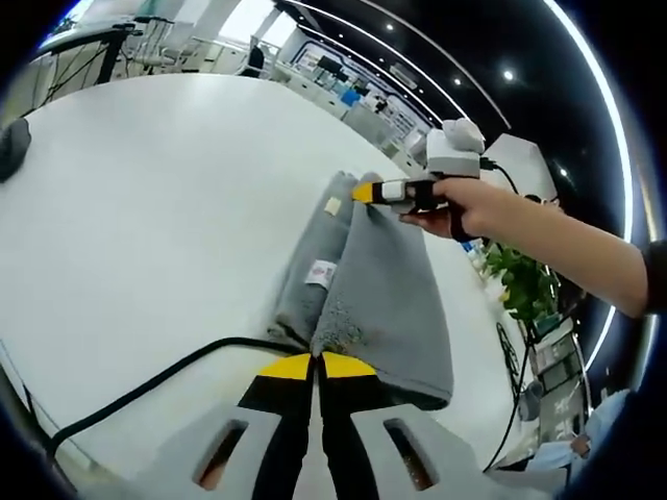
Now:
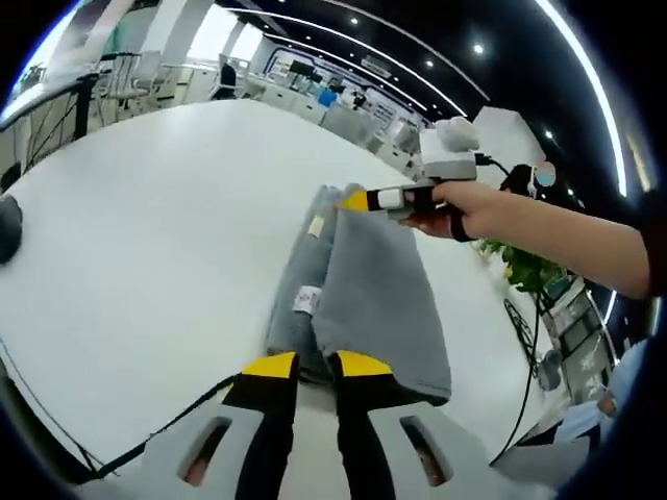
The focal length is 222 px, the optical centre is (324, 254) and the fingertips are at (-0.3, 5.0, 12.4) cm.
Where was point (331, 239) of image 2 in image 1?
[347, 221]
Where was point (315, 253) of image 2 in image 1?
[330, 231]
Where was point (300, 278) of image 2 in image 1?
[315, 252]
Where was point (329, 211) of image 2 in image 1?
[346, 196]
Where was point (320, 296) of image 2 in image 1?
[335, 272]
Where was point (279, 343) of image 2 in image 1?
[291, 313]
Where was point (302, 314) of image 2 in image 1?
[316, 287]
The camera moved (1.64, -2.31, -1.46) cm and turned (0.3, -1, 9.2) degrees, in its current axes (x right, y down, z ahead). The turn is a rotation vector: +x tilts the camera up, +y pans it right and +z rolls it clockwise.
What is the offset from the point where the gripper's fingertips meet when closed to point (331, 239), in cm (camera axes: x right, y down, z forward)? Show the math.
Match in image 1: (347, 221)
Lens distortion: small
Corrected for the turn = (347, 221) rotated by (-0.3, 1, -9.2) degrees = (345, 219)
Disparity in y = 219 - 239 = -20 px
Pixels from centre = 219 - 254 = -35 px
Depth = (focal length · move down - pixels from centre · move ahead) / disparity = (222 · (-2.31) - (-35) · (-1.46)) / (-20) = (-512.82 - 51.1) / (-20) = -563.92 / (-20) = 28.2 cm
Right of the camera = (x - centre x) · depth / focal length = (331 - 324) · 28.2 / 222 = 0.9 cm
Down from the camera = (y - centre y) · depth / focal length = (239 - 254) · 28.2 / 222 = -1.9 cm
From the fingertips = (right, down, depth) - fingertips = (0.9, -1.9, 28.2) - (-0.3, 5.0, 12.4) = (1.2, -6.9, 15.8) cm
If I closed now, would that point be between the fingertips? no
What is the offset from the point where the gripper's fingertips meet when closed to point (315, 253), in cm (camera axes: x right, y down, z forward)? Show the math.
Match in image 1: (330, 231)
Lens distortion: small
Corrected for the turn = (330, 231) rotated by (-0.3, 1, -9.2) degrees = (330, 231)
Disparity in y = 231 - 253 = -22 px
Pixels from centre = 231 - 254 = -23 px
Depth = (focal length · move down - pixels from centre · move ahead) / disparity = (222 · (-2.31) - (-23) · (-1.46)) / (-22) = (-512.82 - 33.58) / (-22) = -546.4 / (-22) = 24.8 cm
Right of the camera = (x - centre x) · depth / focal length = (315 - 324) · 24.8 / 222 = -1.0 cm
Down from the camera = (y - centre y) · depth / focal length = (253 - 254) · 24.8 / 222 = -0.1 cm
From the fingertips = (right, down, depth) - fingertips = (-1.0, -0.1, 24.8) - (-0.3, 5.0, 12.4) = (-0.7, -5.1, 12.4) cm
If I closed now, would that point be between the fingertips? no
